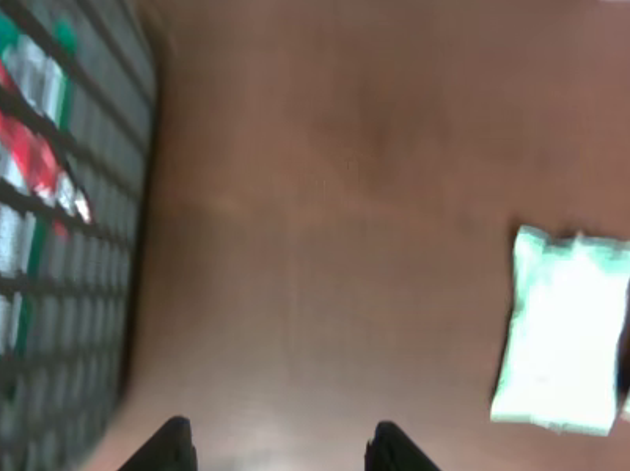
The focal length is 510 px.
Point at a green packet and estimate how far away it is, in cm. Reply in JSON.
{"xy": [555, 393], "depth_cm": 37.2}
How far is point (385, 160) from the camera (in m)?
0.412
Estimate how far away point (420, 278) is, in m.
0.400
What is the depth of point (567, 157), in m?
0.397
